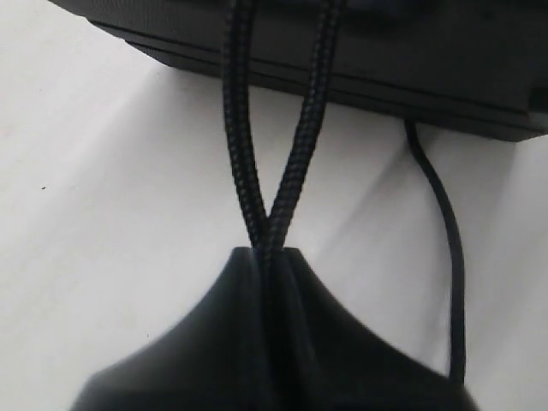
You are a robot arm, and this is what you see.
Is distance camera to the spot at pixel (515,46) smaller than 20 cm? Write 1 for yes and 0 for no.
1
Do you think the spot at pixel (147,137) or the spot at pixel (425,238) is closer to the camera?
the spot at pixel (425,238)
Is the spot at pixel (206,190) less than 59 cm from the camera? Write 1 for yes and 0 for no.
1
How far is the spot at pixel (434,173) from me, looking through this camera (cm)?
27.7 cm
